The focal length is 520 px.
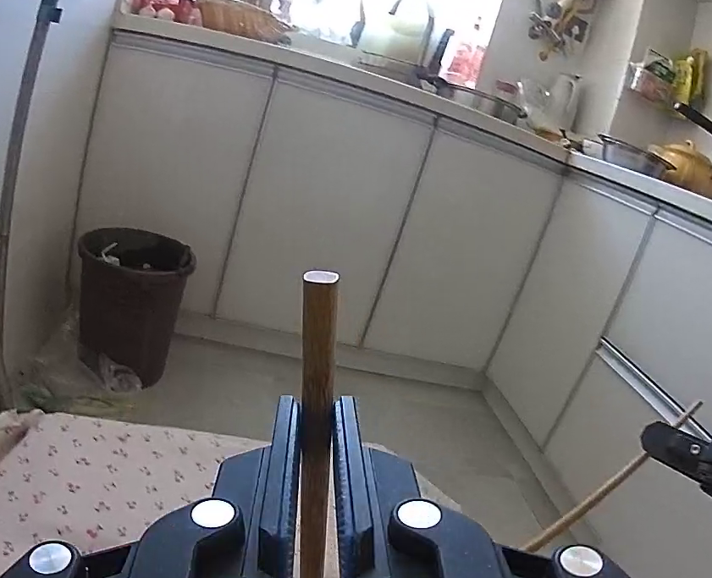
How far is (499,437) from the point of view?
1370 millimetres

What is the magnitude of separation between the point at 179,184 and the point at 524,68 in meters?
1.302

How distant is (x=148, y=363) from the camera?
3.462 feet

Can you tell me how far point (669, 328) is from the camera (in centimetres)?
89.4

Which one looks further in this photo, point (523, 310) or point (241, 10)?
point (523, 310)

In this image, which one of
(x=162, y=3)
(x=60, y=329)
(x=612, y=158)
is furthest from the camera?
(x=612, y=158)

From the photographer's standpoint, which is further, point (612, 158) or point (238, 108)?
point (612, 158)

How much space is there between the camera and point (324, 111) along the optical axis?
116.3 centimetres

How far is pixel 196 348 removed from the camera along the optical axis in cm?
130.4

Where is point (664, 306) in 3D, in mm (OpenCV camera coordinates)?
(620, 36, 917)

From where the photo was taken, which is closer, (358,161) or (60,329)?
(60,329)

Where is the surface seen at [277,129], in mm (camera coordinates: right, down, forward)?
(-179, -368, 1159)

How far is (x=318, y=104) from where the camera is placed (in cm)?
115.5

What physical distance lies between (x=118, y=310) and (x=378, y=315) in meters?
0.684

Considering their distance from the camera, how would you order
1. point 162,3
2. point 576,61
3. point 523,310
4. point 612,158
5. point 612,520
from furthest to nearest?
point 576,61
point 523,310
point 612,158
point 162,3
point 612,520

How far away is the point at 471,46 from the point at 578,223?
0.861 m

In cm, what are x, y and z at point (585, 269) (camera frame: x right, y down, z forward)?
(56.0, -4.6, 118.7)

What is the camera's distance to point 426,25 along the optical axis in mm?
1496

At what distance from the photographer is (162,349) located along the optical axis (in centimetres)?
109.0

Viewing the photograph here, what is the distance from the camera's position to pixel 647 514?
82.3cm

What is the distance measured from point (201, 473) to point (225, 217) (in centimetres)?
77.6

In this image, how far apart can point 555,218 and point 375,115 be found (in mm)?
563

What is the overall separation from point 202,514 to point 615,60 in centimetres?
192.3
